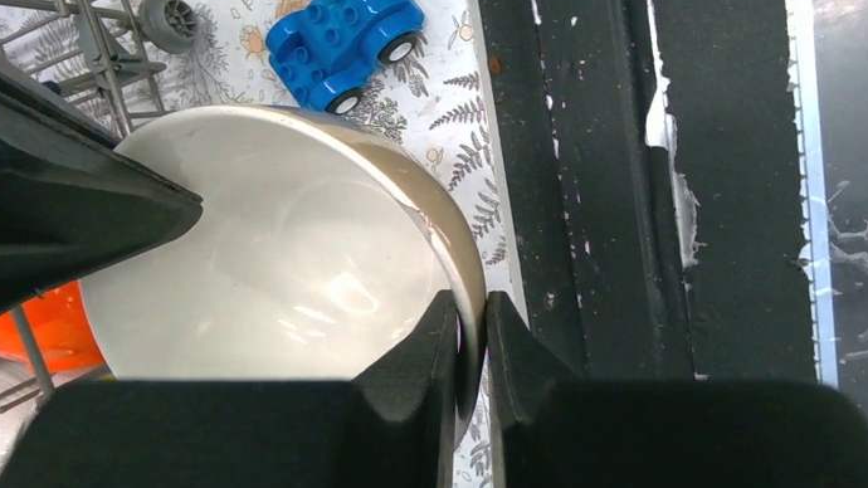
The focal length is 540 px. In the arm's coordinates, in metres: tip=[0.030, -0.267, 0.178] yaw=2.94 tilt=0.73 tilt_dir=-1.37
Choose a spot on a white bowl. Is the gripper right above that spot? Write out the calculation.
White bowl: at (294, 284)
Spot straight below the gripper: (577, 202)
Gap right in the image ≈ -0.075 m
Gap up in the image ≈ -0.011 m
Image right, in the arm's axes = (cos(yaw), sin(yaw)) = (cos(2.94), sin(2.94)) = (-0.980, 0.200)
Image up, in the arm's axes = (-sin(yaw), cos(yaw)) = (-0.200, -0.980)
Move = gap right · image right + gap up · image up = -0.075 · (-0.980, 0.200) + (-0.011) · (-0.200, -0.980) = (0.076, -0.004) m
Goal = tip + move = (0.030, -0.267) + (0.076, -0.004) = (0.106, -0.271) m
Distance to move = √(0.076² + (-0.004)²) = 0.076 m
Lined up (within 0.02 m)? 0.076 ≥ 0.02, so no
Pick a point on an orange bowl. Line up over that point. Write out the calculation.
Orange bowl: at (53, 310)
Spot straight below the gripper: (577, 202)
Gap right in the image ≈ -0.283 m
Gap up in the image ≈ -0.064 m
Image right, in the arm's axes = (cos(yaw), sin(yaw)) = (cos(2.94), sin(2.94)) = (-0.980, 0.200)
Image up, in the arm's axes = (-sin(yaw), cos(yaw)) = (-0.200, -0.980)
Move = gap right · image right + gap up · image up = -0.283 · (-0.980, 0.200) + (-0.064) · (-0.200, -0.980) = (0.290, 0.006) m
Goal = tip + move = (0.030, -0.267) + (0.290, 0.006) = (0.320, -0.261) m
Distance to move = √(0.290² + 0.006²) = 0.290 m
Already lined up (within 0.02 m)? 0.290 ≥ 0.02, so no
